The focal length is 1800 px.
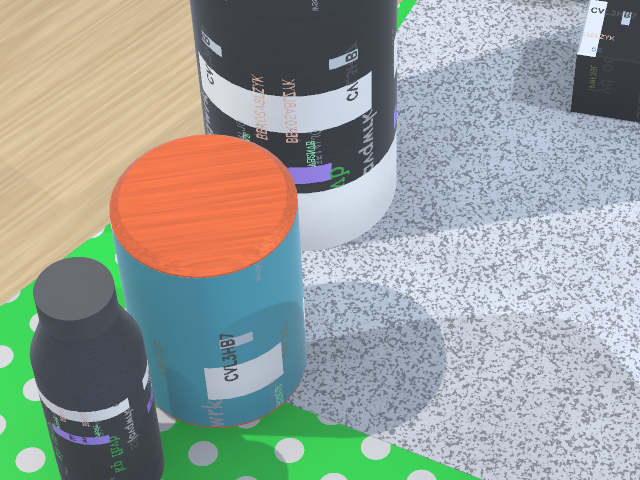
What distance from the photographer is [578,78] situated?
857 millimetres

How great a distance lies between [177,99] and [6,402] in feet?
4.770

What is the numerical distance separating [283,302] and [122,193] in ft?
0.254

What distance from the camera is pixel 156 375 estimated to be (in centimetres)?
74.5

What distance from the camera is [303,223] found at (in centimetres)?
81.0

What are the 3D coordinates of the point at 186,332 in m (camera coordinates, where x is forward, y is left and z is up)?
(0.709, 0.053, -0.036)

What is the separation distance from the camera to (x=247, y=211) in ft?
2.281

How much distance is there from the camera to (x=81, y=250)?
830mm

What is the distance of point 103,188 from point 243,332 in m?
1.427

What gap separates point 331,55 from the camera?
73.3 cm

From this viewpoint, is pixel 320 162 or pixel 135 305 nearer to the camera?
pixel 135 305

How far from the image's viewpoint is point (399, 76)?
0.895 metres

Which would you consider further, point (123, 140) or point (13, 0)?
point (13, 0)

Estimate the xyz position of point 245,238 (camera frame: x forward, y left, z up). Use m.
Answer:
(0.687, 0.028, 0.001)

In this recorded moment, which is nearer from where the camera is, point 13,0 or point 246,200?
point 246,200

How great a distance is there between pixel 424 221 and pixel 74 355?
22.3cm

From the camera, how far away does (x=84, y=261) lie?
670 mm
